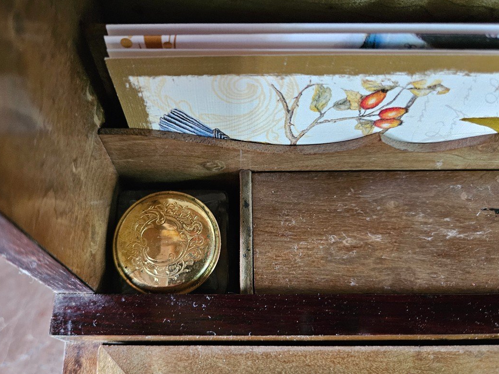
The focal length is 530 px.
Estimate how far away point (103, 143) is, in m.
0.232
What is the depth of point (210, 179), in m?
0.263
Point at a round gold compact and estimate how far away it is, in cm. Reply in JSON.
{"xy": [167, 243], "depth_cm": 24.3}
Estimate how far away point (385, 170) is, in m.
0.258
